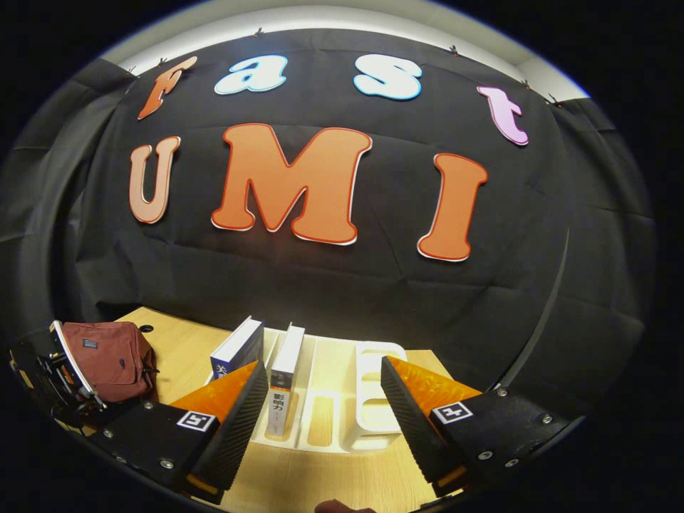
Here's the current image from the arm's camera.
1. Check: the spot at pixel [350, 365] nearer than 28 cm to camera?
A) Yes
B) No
B)
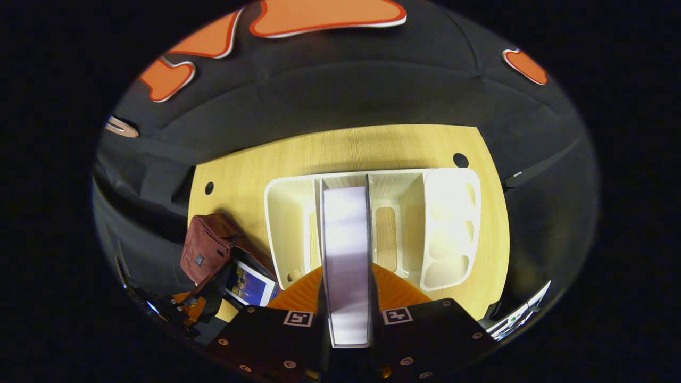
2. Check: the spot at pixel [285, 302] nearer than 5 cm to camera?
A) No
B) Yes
A)
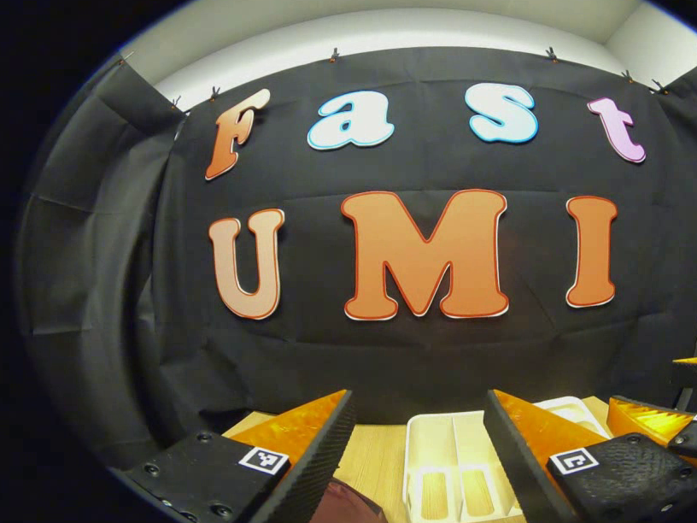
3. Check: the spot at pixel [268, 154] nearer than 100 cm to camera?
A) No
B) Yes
B)
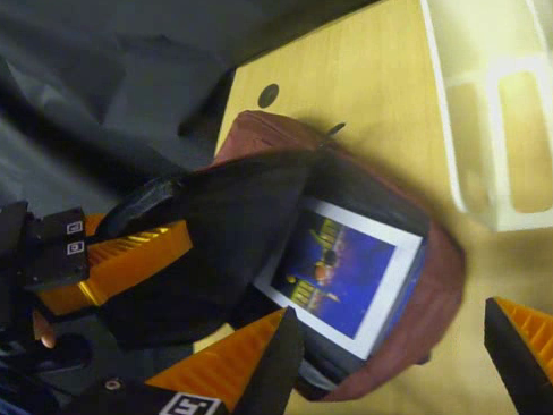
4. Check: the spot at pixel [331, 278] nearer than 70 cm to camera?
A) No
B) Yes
B)
